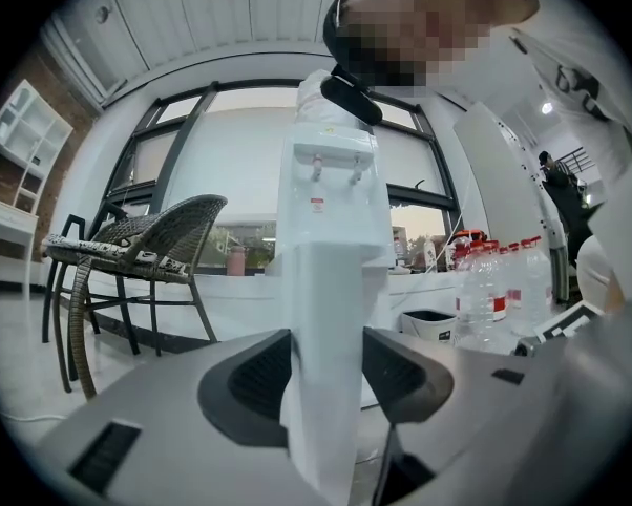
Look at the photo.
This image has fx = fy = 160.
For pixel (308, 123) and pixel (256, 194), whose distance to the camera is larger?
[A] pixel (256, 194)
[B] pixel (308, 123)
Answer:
A
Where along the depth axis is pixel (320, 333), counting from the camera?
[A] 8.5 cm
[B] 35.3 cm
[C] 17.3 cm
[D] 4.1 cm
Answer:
A
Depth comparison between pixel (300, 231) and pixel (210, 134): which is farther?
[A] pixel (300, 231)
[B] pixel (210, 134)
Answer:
B
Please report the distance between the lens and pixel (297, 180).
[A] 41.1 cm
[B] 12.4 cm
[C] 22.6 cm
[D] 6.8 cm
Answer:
A
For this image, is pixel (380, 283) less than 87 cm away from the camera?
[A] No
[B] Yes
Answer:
B
